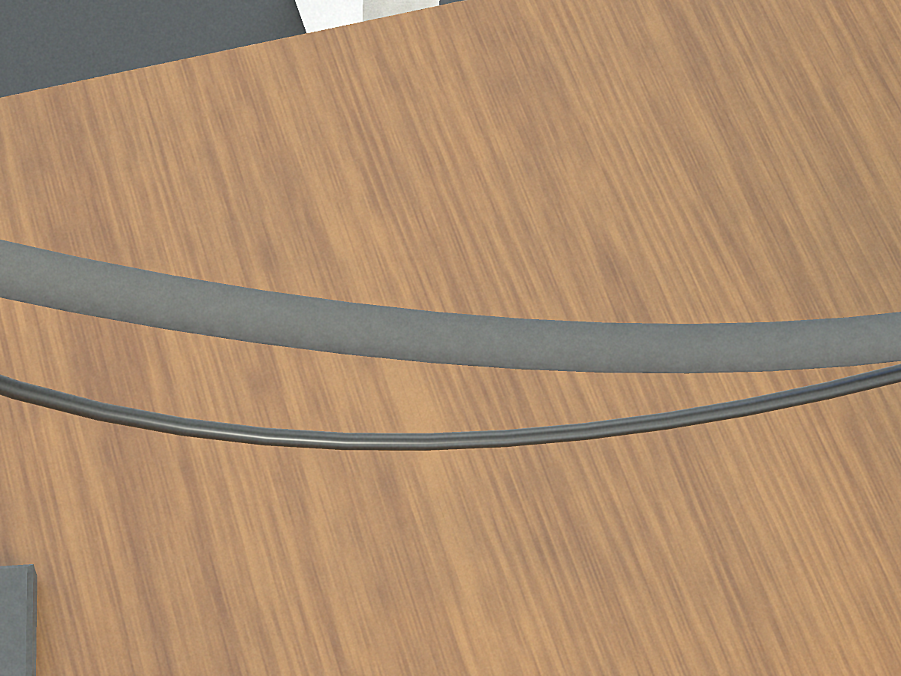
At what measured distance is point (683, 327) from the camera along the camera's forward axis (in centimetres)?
51.7

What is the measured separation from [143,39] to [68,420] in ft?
3.75

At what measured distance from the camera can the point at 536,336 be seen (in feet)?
1.66

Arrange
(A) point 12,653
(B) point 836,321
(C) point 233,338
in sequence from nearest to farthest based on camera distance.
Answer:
1. (C) point 233,338
2. (B) point 836,321
3. (A) point 12,653

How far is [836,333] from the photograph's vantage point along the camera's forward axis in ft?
1.70

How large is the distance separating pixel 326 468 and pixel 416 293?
0.297ft

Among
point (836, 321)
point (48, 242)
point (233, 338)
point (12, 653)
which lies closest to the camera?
point (233, 338)

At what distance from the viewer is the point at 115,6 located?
6.192 feet

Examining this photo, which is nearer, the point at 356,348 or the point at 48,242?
the point at 356,348

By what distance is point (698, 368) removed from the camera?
0.52 m

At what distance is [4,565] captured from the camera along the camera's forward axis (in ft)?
2.40

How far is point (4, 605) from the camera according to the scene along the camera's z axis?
0.72 meters

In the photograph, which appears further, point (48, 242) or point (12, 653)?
point (48, 242)

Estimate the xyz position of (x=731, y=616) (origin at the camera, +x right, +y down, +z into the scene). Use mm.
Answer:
(109, 107, 752)

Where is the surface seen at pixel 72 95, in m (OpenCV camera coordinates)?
(-0.167, -0.107, 0.862)

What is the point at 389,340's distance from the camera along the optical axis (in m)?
0.49

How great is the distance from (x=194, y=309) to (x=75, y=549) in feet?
1.00

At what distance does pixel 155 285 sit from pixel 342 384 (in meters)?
0.33

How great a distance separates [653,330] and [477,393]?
0.939ft

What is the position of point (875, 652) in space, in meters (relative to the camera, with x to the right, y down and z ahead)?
(0.163, 0.121, 0.747)

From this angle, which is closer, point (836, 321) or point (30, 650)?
point (836, 321)

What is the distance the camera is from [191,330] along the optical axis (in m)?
0.47
